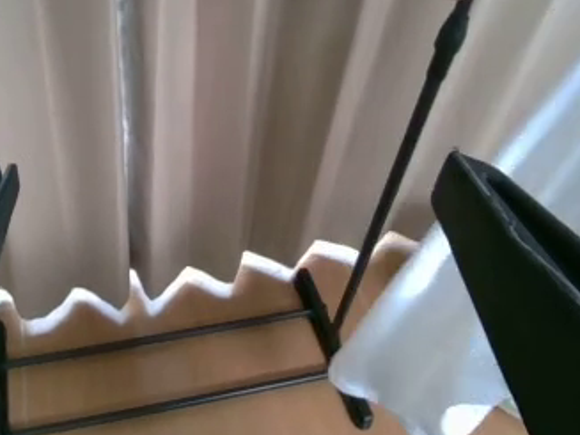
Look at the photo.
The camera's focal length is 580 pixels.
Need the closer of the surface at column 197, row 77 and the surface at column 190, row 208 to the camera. The surface at column 197, row 77
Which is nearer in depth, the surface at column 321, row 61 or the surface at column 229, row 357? The surface at column 321, row 61
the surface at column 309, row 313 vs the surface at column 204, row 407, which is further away The surface at column 309, row 313
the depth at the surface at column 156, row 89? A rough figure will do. About 0.9 m
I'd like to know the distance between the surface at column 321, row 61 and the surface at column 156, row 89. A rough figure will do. About 0.3 m
